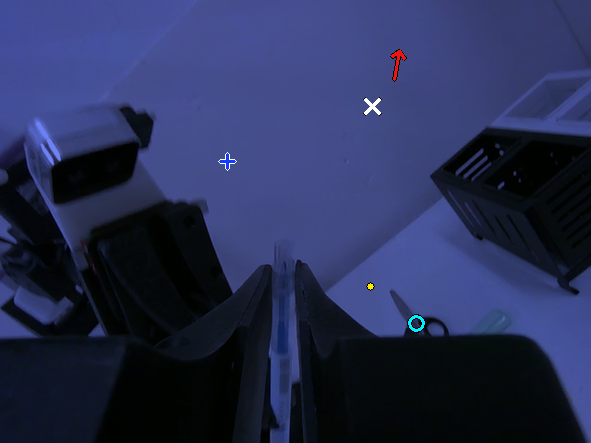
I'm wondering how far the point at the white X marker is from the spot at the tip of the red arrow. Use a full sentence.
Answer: Going straight from the spot at the tip of the red arrow to the point at the white X marker covers 4.1 in.
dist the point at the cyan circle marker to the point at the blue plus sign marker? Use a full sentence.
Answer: Taking depth into account, the point at the cyan circle marker and the point at the blue plus sign marker are 17.0 in apart.
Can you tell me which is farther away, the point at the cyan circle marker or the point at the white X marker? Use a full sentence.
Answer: Of the two, the point at the cyan circle marker and the point at the white X marker, the farther is the point at the white X marker.
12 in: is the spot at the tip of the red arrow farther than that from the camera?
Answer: Yes
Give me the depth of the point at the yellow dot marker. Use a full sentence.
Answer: The picture puts the point at the yellow dot marker at a depth of 25.7 in.
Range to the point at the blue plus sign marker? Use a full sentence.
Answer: Seen from the camera, the point at the blue plus sign marker lies at a depth of 27.0 in.
